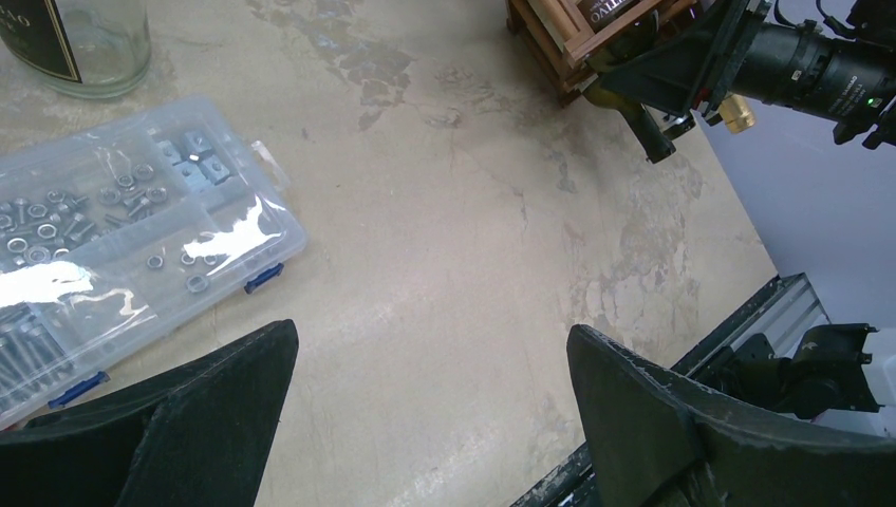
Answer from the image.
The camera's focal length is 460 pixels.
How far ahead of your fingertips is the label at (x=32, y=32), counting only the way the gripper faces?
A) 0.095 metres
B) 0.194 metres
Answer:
B
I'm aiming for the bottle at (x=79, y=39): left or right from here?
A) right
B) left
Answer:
B
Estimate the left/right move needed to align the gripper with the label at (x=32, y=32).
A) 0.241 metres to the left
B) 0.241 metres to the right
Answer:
A
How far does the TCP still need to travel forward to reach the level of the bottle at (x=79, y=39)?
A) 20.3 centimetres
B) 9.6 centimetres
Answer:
A
